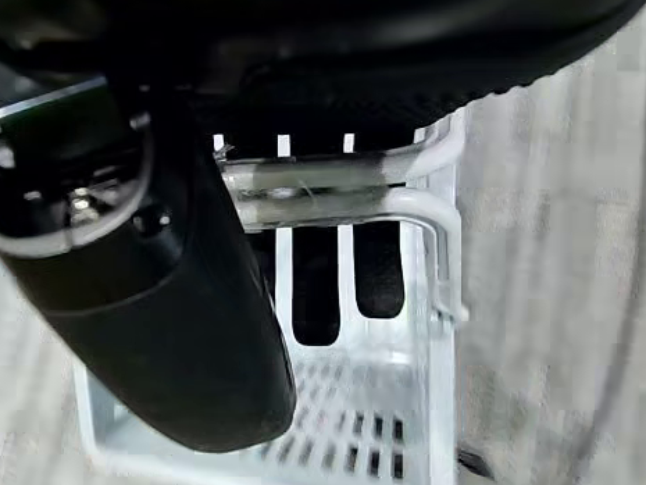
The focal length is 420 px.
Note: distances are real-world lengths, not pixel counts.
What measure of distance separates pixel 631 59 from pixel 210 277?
77.2 cm

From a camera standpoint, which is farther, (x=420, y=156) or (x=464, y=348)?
(x=464, y=348)

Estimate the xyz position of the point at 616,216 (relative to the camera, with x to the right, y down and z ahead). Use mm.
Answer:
(383, -33, 599)

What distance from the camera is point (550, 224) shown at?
1.982 feet

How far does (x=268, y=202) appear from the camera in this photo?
0.12 m

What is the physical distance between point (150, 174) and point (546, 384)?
62.5cm

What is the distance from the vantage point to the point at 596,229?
1.959 ft

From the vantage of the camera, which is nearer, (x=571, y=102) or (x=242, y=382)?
(x=242, y=382)

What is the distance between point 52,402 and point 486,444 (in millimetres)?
656

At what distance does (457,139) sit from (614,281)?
1.896ft

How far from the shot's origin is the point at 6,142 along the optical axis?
5.2 centimetres

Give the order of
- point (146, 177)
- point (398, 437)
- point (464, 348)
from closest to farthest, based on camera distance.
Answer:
1. point (146, 177)
2. point (398, 437)
3. point (464, 348)

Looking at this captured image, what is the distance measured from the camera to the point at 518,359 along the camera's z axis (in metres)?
0.57

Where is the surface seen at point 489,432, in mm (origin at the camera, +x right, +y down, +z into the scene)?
(214, 247, 555)

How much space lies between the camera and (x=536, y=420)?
1.817 ft

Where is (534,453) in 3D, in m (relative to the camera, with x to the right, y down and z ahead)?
(0.264, 0.267, 0.545)

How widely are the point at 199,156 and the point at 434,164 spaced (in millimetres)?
75

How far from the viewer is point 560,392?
559mm

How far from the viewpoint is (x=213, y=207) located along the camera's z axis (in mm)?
61

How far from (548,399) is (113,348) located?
61.9 centimetres

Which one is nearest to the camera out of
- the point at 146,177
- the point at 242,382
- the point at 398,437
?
the point at 146,177

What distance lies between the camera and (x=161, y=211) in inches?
2.08

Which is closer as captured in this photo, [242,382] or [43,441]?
[242,382]
